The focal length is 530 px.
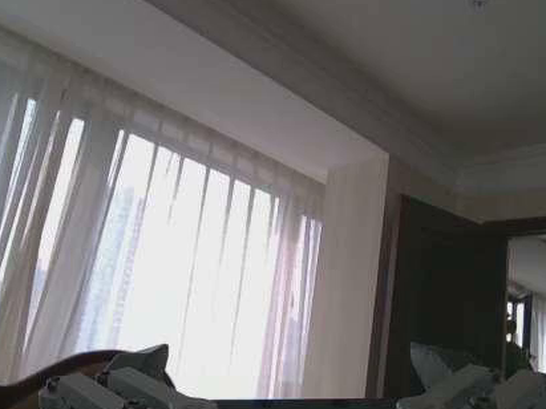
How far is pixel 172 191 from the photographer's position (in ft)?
9.30

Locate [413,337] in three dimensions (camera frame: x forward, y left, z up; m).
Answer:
(2.370, -0.643, -0.611)

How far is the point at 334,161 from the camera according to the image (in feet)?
9.47

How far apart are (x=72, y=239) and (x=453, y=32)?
1.87m

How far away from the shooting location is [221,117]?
8.648 ft

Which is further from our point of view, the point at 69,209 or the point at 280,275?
the point at 280,275

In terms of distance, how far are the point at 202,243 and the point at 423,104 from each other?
1.37 metres

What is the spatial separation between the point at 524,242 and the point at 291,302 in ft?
4.59

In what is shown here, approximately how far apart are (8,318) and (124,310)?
549mm

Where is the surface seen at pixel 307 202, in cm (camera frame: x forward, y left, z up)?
(354.9, -23.2, 1.2)

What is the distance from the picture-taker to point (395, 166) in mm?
2692

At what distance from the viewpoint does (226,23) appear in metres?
2.00

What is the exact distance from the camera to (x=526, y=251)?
2774mm

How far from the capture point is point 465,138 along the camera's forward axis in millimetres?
2903

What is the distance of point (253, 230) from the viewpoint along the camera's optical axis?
3.18 m

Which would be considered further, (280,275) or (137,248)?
(280,275)

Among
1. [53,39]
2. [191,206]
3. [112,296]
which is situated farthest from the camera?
[191,206]

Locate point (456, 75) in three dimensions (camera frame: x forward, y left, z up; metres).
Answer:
(2.340, -0.804, 0.567)

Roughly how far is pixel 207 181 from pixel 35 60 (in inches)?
42.16

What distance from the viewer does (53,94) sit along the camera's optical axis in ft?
7.97

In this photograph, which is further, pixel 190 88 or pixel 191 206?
pixel 191 206

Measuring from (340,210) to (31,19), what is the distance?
1.68 metres

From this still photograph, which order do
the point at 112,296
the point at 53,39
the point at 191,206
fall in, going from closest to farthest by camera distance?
the point at 53,39
the point at 112,296
the point at 191,206
